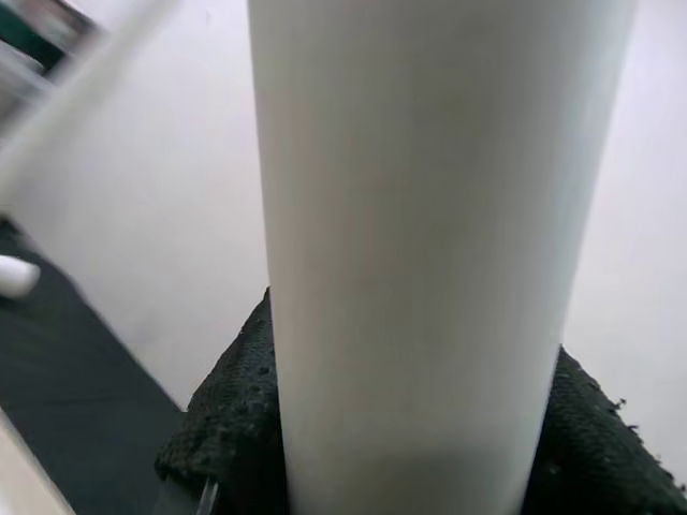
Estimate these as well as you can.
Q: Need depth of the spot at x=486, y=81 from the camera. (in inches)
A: 1.8 in, roughly.
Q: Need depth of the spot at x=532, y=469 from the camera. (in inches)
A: 2.5 in, roughly.
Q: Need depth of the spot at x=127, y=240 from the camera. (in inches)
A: 29.9 in, roughly.
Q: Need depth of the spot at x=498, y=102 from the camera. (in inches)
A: 1.8 in, roughly.
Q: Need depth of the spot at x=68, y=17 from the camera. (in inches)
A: 32.5 in, roughly.
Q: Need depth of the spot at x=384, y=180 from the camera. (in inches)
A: 1.9 in, roughly.
